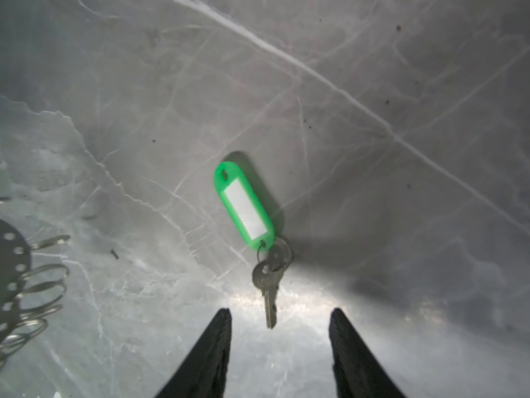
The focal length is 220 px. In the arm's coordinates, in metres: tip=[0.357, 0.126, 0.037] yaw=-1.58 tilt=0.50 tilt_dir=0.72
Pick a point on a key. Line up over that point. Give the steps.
Key: at (268, 272)
Where the gripper would land: (290, 291)
Gap right in the picture ≈ -0.011 m
Gap up in the picture ≈ 0.009 m
Picture right, in the arm's axes = (cos(yaw), sin(yaw)) = (cos(-1.58), sin(-1.58)) = (-0.009, -1.000)
Picture up, in the arm's axes = (-sin(yaw), cos(yaw)) = (1.000, -0.009)
Move = gap right × picture right + gap up × picture up = -0.011 × (-0.009, -1.000) + 0.009 × (1.000, -0.009) = (0.009, 0.011) m
New position = tip + move = (0.357, 0.126) + (0.009, 0.011) = (0.366, 0.137) m
Length of the move = √(0.009² + 0.011²) = 0.014 m
Lined up already (within 0.02 m)? 0.014 < 0.02, so yes
